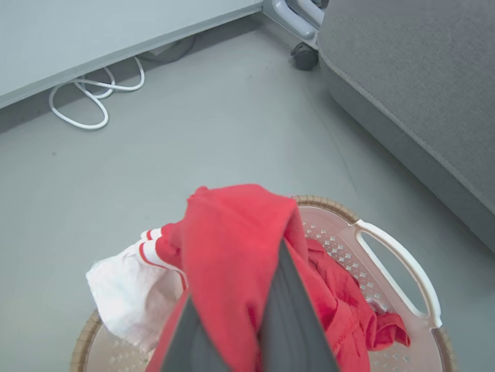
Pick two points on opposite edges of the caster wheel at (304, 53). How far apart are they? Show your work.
Real size: about 6.0 cm
Endpoints: (304, 43), (304, 70)
Apparent size = 70 - 43 = 27 px
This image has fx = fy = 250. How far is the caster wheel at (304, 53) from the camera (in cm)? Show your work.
Depth = focal length * real size / apparent size = 250 * 6.0 / 27 = 55.6 cm
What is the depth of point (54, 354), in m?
0.31
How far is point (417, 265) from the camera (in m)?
0.22
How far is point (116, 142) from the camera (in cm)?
46.7
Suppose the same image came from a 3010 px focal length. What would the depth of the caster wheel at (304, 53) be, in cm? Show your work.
Depth = focal length * real size / apparent size = 3010 * 6.0 / 27 = 668.9 cm
